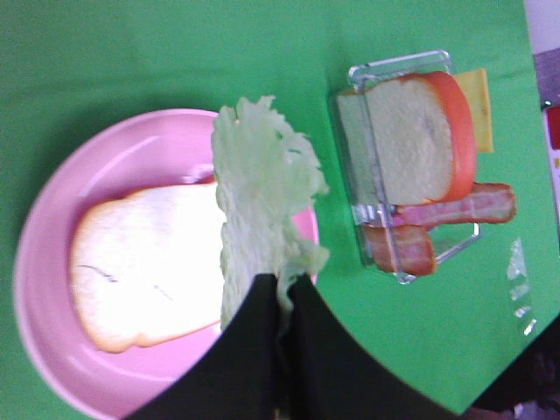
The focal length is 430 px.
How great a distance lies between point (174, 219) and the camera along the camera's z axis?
0.950 ft

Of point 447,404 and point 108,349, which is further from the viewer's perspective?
point 447,404

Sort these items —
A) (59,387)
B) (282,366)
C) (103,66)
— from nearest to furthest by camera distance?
(282,366), (59,387), (103,66)

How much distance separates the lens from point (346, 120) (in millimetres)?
393

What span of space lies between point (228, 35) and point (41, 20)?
0.431 ft

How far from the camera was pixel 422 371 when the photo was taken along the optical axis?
47.2 centimetres

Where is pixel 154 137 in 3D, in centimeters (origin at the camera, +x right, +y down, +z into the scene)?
(-8.5, -3.6, 29.5)

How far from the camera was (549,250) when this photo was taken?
0.643 metres

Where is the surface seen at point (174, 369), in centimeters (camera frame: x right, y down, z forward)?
(-7.3, 12.5, 30.4)

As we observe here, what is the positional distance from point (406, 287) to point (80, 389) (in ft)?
1.071

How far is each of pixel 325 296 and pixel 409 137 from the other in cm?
16.3

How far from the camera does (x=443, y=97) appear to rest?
294 mm

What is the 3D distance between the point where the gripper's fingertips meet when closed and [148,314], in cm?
18.5

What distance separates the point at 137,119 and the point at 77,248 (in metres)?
0.086

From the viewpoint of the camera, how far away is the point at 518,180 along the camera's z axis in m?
0.596

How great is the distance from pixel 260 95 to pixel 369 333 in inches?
9.97

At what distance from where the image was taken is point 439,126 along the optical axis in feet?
0.979

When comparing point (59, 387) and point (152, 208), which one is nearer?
point (59, 387)

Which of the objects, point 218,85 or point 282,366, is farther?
point 218,85

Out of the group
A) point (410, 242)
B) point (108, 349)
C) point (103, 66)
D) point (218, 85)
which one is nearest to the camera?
point (108, 349)

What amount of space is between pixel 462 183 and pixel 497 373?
0.384 m

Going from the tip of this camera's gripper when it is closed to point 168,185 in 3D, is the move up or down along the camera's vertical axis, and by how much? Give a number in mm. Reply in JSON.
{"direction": "up", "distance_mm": 36}

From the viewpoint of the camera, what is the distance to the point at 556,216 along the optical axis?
658 mm

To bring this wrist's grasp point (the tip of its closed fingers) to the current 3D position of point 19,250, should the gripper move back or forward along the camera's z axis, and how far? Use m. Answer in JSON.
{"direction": "forward", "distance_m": 0.114}

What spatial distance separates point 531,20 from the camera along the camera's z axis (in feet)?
2.249

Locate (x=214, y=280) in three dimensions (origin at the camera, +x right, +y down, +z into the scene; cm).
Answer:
(-4.5, 6.3, 30.4)

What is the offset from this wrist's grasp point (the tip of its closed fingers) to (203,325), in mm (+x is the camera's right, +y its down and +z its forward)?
(-52, 61, 179)
